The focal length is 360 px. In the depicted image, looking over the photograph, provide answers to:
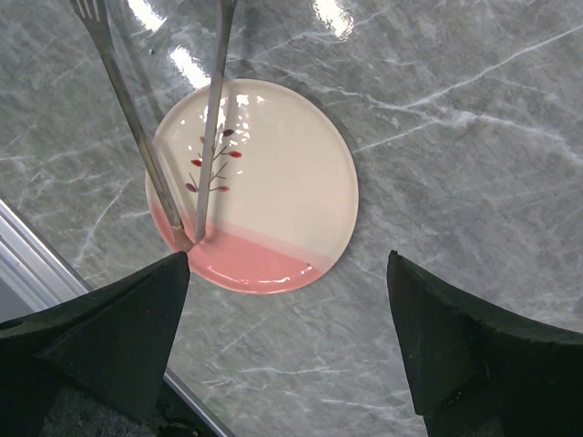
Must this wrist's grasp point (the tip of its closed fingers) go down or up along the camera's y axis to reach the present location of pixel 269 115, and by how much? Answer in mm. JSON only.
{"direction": "up", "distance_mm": 108}

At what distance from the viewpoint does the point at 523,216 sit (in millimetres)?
314

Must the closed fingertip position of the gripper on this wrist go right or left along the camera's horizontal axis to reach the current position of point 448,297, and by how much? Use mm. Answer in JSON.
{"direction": "right", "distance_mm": 45}

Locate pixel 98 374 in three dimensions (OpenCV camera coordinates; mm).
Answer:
(-48, 38, 85)

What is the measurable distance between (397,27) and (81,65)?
0.295 m

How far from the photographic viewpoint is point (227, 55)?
1.037 feet

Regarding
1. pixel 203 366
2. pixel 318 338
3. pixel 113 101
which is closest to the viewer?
pixel 113 101

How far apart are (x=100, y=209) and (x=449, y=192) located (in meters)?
0.360

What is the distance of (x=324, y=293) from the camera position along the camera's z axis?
1.230 feet

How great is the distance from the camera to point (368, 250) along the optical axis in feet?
1.151

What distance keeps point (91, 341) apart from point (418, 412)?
0.311 feet

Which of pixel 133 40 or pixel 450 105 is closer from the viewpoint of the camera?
pixel 450 105

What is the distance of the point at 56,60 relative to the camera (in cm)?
34.6

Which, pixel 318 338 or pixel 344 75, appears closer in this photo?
pixel 344 75

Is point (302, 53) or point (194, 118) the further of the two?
point (194, 118)

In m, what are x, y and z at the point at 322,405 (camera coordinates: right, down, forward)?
(0.028, 0.225, 0.425)

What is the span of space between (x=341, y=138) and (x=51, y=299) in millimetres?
411

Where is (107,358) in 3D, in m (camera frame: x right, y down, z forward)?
(-0.048, 0.035, 0.089)

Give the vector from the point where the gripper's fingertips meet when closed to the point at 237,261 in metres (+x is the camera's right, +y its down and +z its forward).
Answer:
(-0.058, 0.028, 0.222)

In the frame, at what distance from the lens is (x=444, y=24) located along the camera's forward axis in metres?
0.279

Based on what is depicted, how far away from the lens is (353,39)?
29.4 centimetres

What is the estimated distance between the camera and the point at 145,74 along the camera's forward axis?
0.335 m

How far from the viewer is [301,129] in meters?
0.316

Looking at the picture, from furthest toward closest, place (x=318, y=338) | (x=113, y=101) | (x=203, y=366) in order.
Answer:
(x=203, y=366)
(x=318, y=338)
(x=113, y=101)

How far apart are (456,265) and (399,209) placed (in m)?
0.078

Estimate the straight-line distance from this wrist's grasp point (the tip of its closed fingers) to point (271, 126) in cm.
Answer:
19.9

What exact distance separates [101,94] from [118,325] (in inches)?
12.97
